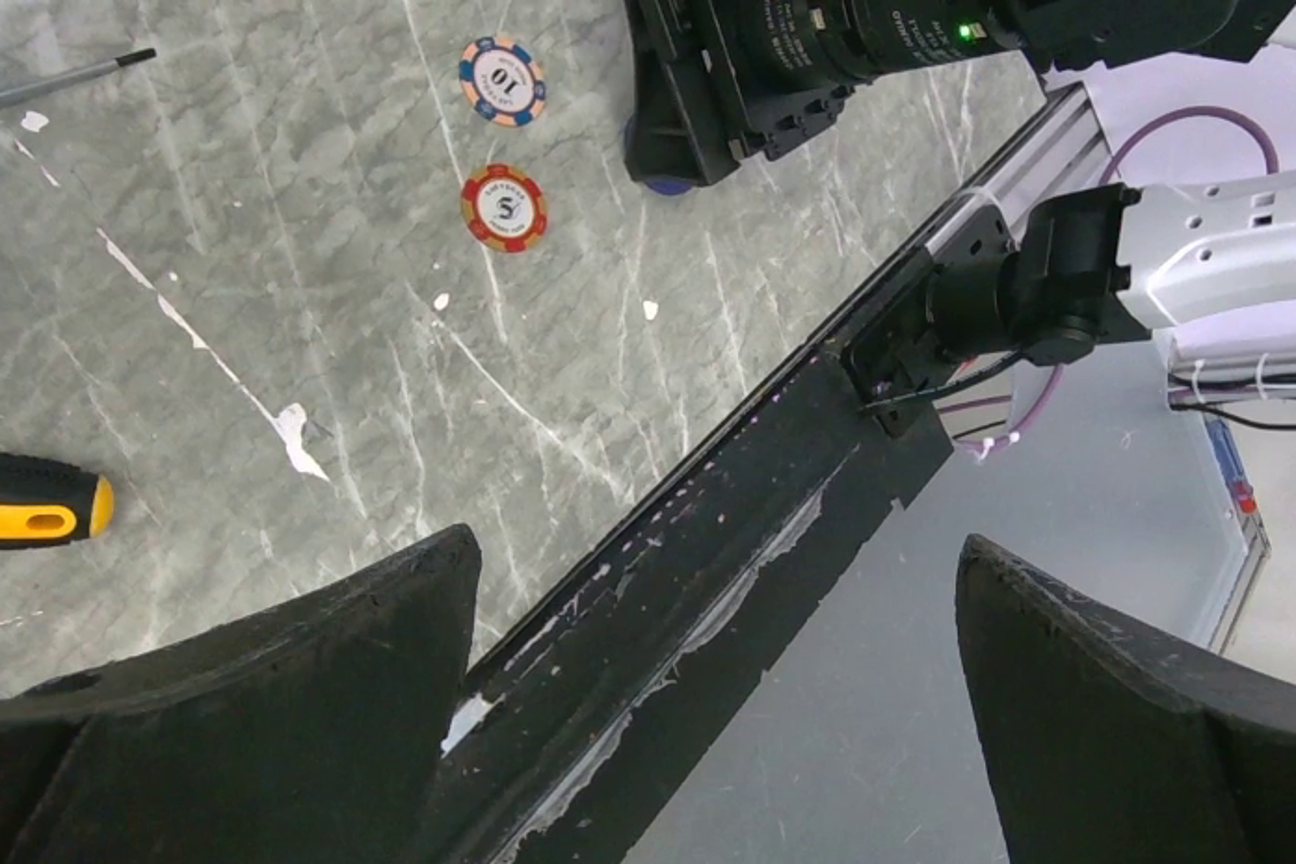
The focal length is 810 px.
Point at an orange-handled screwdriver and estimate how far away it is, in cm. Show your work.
Position in the image: (34, 500)
Opposite edges: (39, 458), (39, 547)
Apparent size = 547 − 458 = 89 px
Real size ≈ 2.8 cm
Distance from the camera = focal length × real size ÷ apparent size = 810 × 2.8 ÷ 89 = 25.5 cm
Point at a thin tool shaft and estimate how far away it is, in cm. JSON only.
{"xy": [56, 82], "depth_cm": 27.2}
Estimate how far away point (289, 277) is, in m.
0.315
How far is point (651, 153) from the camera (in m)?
0.387
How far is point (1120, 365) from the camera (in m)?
0.708
